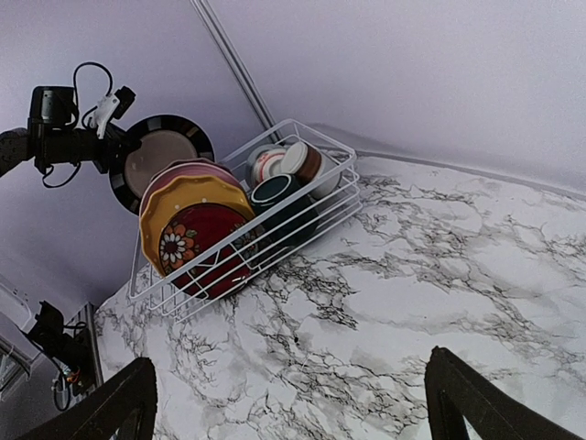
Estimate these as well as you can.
If you had to point to where the dark red floral plate @ column 200, row 225 is, would you point left or right of centre?
Options: right | left
Answer: left
If a hook dragged the dark red floral plate @ column 200, row 225 horizontally until it lined up with the picture's centre, would it move right or left?
Options: right | left
Answer: right
